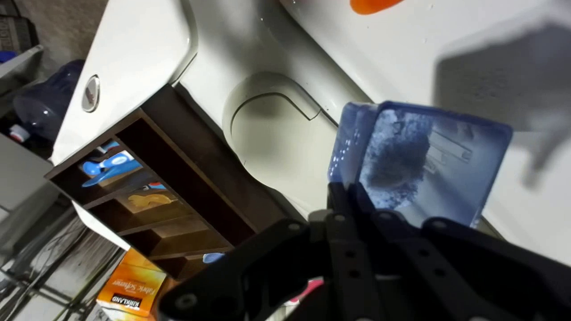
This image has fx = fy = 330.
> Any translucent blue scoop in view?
yes
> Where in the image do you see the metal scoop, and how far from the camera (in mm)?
I can't tell, because I don't see any metal scoop.
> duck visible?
no
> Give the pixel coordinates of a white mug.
The camera can't see the white mug from here.
